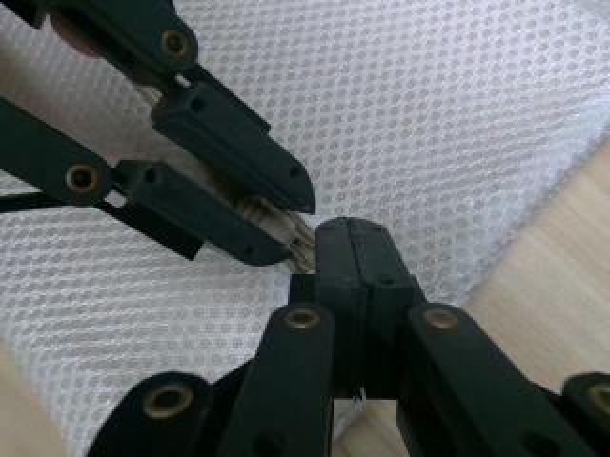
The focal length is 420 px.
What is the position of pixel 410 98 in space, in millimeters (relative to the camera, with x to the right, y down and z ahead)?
(32, -39, 123)

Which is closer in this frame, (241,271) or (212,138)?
(212,138)

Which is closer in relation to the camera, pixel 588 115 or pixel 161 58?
pixel 161 58

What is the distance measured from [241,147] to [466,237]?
0.197 feet

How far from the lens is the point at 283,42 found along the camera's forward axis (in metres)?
0.134

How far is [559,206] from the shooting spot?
11.2cm

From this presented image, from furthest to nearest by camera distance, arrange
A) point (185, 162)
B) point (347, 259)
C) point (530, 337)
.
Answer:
point (185, 162) → point (530, 337) → point (347, 259)

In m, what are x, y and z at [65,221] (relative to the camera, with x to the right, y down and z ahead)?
(-0.073, -0.002, 0.127)

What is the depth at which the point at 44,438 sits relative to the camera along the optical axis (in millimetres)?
114

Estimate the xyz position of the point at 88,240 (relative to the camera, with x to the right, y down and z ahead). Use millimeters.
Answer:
(-65, 4, 125)

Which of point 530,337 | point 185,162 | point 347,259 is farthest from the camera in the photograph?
point 185,162

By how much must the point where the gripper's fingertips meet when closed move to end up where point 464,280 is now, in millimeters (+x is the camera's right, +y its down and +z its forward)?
(30, 7, -8)

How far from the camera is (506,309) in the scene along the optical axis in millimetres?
107

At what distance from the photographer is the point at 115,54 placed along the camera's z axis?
0.085m

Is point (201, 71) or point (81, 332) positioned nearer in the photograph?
point (201, 71)

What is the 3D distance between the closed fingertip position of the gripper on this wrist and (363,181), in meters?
0.021

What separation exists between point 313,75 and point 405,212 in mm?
55

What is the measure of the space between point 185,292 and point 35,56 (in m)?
0.101

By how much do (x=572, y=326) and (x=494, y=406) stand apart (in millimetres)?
75

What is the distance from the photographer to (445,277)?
3.99 inches

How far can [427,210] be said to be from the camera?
106 millimetres

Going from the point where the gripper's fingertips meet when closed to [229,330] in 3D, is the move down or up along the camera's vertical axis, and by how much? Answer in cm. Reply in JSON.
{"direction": "down", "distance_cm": 2.0}

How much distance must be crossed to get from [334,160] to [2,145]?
0.080m

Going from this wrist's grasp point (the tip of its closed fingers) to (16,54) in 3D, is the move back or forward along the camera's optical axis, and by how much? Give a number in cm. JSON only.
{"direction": "forward", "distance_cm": 3.2}

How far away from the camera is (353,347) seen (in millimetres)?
67

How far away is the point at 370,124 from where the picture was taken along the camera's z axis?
0.403ft

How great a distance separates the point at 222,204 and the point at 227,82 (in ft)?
0.200
